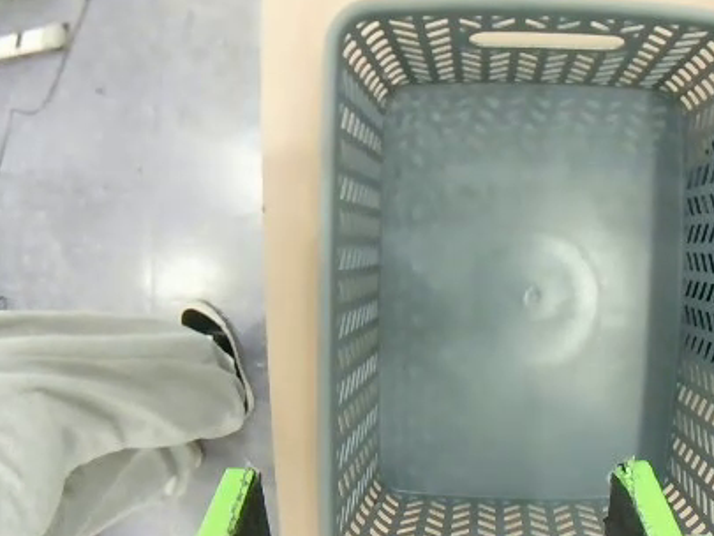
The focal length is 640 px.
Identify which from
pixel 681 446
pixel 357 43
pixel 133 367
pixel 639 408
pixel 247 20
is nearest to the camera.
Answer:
pixel 357 43

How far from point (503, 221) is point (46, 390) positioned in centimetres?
52.3

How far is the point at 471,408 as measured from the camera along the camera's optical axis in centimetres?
41.0

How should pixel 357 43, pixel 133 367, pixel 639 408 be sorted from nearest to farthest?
pixel 357 43 → pixel 639 408 → pixel 133 367

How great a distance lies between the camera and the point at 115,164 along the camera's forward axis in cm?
138.3

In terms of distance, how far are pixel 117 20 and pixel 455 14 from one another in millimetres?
1331

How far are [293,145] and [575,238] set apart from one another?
199mm

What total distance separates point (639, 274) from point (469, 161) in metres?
0.133

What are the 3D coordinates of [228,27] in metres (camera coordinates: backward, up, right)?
(-1.320, 0.525, -0.288)

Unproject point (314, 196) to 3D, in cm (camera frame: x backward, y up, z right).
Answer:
(-43.1, 4.8, -2.9)

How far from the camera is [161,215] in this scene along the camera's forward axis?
136.2 centimetres

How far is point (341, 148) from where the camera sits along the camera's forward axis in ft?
1.022

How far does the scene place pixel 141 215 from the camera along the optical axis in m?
1.372

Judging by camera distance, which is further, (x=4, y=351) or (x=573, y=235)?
(x=4, y=351)

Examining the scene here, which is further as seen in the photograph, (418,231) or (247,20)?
(247,20)

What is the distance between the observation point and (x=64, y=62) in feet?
4.617

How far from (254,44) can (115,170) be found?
0.423 metres

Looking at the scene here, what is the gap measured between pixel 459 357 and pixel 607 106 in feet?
0.626

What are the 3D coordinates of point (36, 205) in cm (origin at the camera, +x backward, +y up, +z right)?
(-143.1, 15.2, -78.8)

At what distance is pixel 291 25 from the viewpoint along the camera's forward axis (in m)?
0.428

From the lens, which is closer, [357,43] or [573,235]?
[357,43]

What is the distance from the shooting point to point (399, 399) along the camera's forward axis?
1.373 feet

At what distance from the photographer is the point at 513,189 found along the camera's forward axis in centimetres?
39.9
